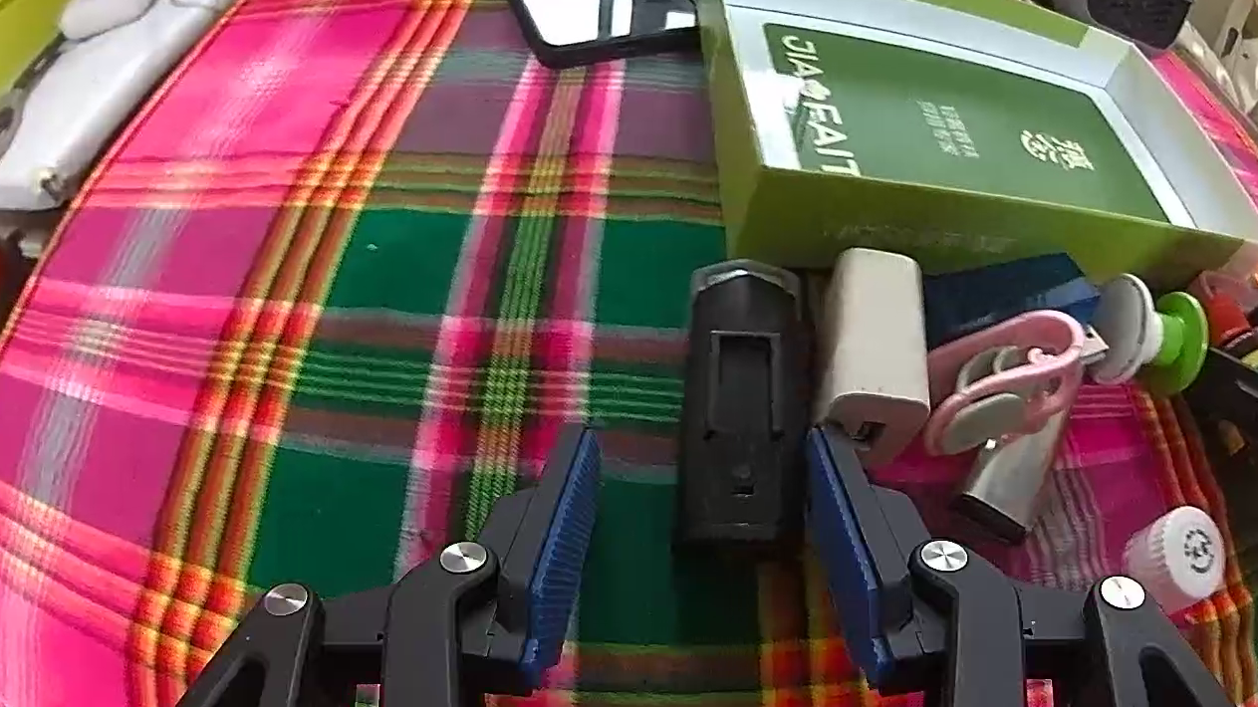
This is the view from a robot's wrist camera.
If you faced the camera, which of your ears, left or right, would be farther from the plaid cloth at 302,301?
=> left
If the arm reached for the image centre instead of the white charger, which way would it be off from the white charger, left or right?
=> left
